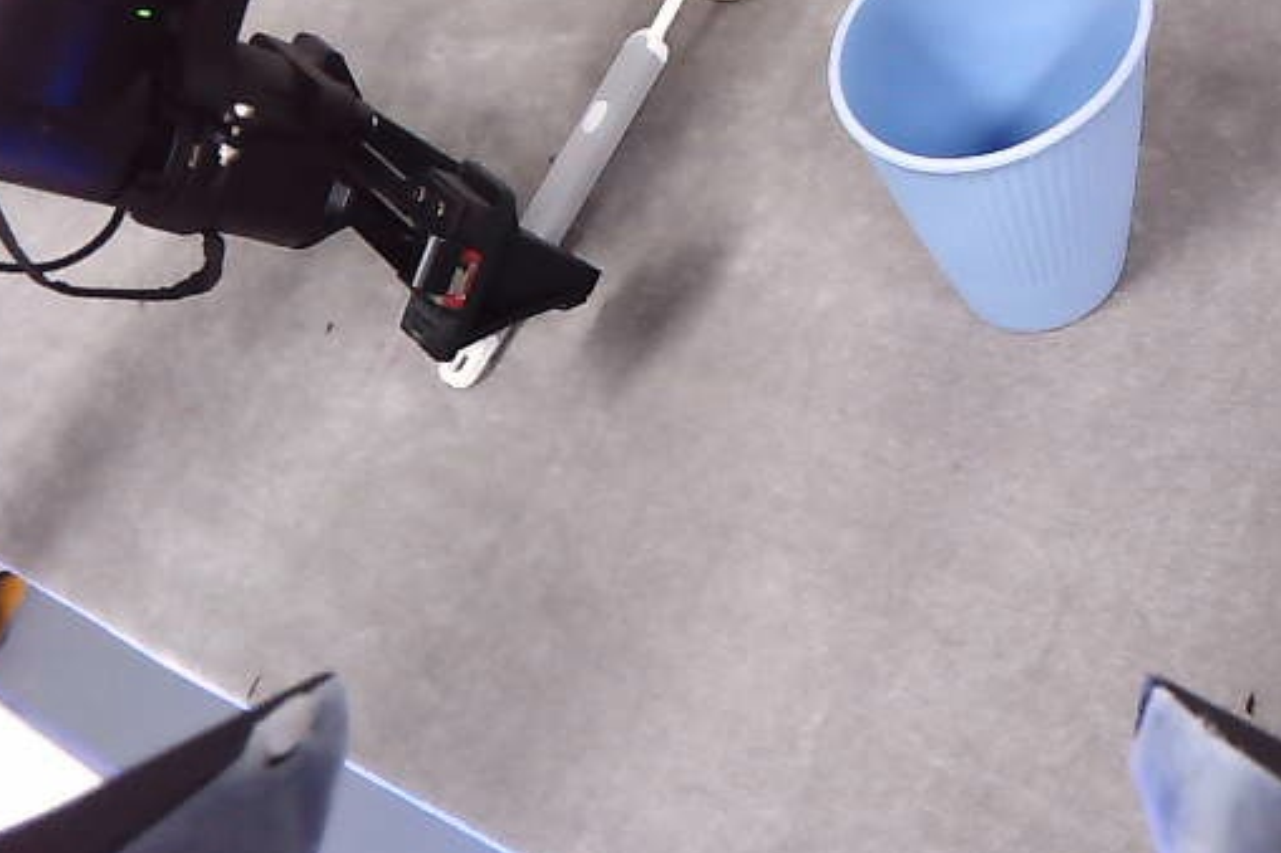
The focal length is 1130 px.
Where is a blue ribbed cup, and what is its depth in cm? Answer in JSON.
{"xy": [987, 66], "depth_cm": 34.7}
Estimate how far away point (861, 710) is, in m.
0.349
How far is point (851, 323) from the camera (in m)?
0.404
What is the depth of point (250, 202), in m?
0.348
